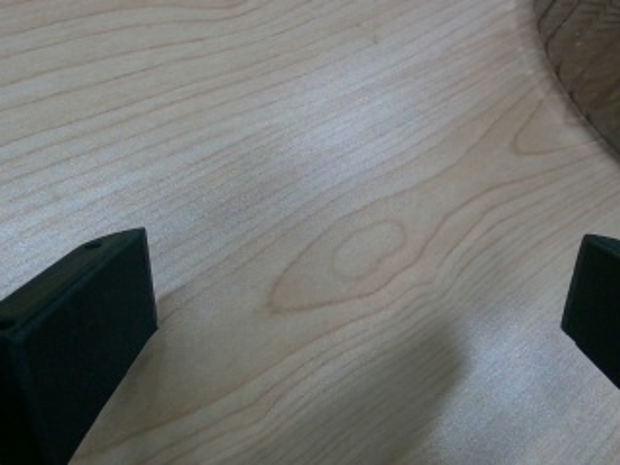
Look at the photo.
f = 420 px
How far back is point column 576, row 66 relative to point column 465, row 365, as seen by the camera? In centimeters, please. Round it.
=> 4 cm
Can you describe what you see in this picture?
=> My two dark gripper fingers are spread over a pale wood-grain surface, with part of a brown, curved-edged, textured object in the top right corner.
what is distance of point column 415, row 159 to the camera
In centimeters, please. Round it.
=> 13 cm
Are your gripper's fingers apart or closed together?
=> Apart
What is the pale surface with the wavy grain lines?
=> A wooden or wood-look tabletop
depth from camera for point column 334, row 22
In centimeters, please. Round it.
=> 15 cm
